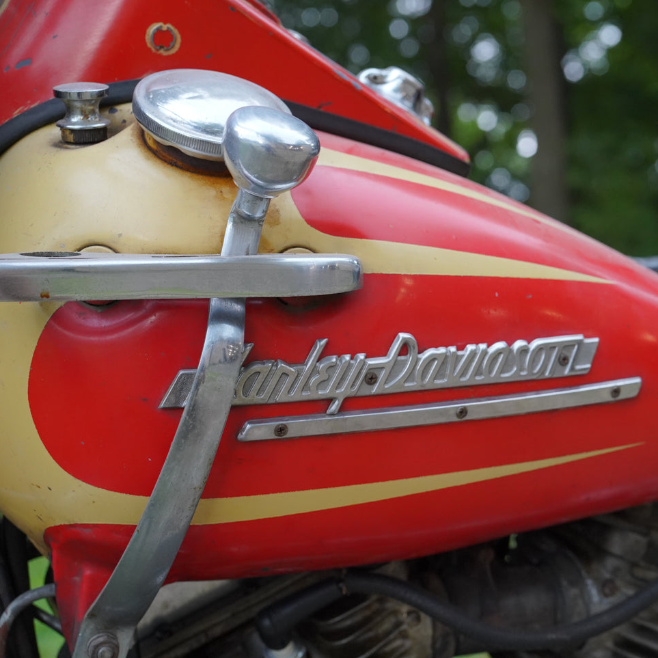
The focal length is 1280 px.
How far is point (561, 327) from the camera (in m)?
0.867
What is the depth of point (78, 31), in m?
0.838
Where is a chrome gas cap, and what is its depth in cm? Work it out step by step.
Pixel: (195, 108)
Edge pixels: (134, 112), (282, 102)
Size in pixels = sqrt((282 - 134)^2 + (112 - 102)^2) = 148 px
Physical size ≈ 8.8 cm
Depth = focal length * physical size / size in pixels = 1280 * 8.8 / 148 = 76.1 cm
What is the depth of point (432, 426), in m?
0.838
